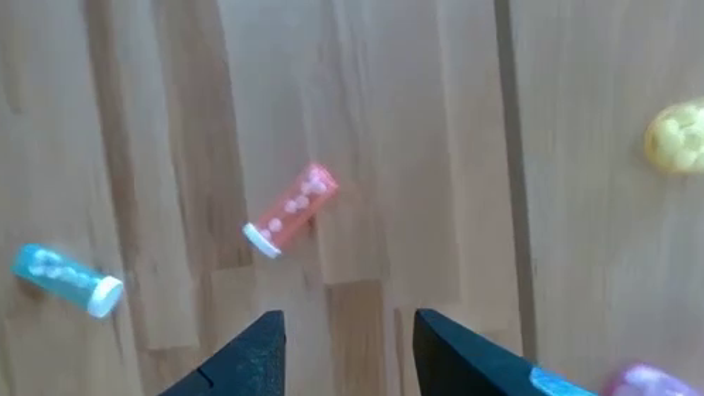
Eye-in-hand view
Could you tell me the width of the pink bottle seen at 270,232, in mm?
Around 23 mm
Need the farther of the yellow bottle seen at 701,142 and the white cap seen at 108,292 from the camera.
The white cap
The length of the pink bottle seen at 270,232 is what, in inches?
Around 2.5 in
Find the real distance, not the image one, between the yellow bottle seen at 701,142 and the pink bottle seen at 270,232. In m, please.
Around 0.213 m
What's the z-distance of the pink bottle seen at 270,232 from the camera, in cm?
Around 29.3 cm
